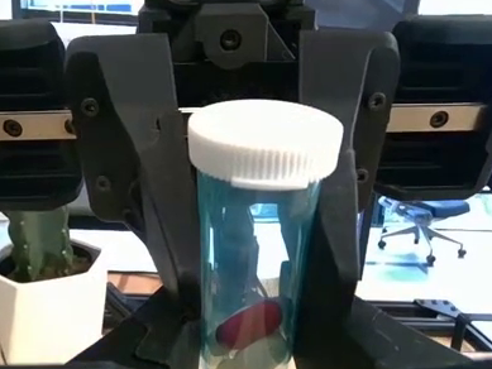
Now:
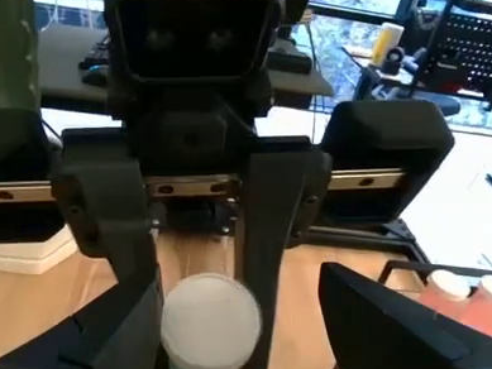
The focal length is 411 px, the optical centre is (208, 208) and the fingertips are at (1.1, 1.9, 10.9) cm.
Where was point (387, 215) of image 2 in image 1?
[470, 181]
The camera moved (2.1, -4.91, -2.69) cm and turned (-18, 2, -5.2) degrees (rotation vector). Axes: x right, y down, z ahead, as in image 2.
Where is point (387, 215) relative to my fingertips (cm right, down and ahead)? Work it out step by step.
Match in image 1: (470, 181)
Lens distortion: small
Without the rotation = (470, 181) rotated by (18, -2, 5.2) degrees = (473, 72)
Parallax in y = 72 - 215 = -143 px
Pixels from centre = 72 - 208 = -136 px
Depth = (focal length · move down - pixels from centre · move ahead) / parallax = (411 · (-4.91) - (-136) · (-2.69)) / (-143) = (-2018.01 - 365.84) / (-143) = -2383.85 / (-143) = 16.7 cm
Right of the camera = (x - centre x) · depth / focal length = (387 - 208) · 16.7 / 411 = 7.3 cm
Down from the camera = (y - centre y) · depth / focal length = (215 - 208) · 16.7 / 411 = 0.3 cm
From the fingertips = (right, down, depth) - fingertips = (7.3, 0.3, 16.7) - (1.1, 1.9, 10.9) = (6.2, -1.6, 5.8) cm
Is that point where the fingertips would close? no
